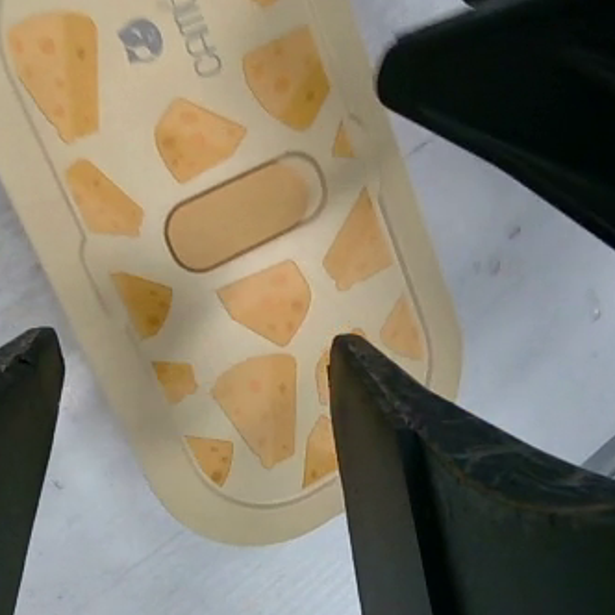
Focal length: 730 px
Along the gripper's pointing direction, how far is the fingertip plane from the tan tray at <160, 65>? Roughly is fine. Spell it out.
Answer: Seven centimetres.
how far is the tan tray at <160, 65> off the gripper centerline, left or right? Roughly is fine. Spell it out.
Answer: One centimetre to the left.
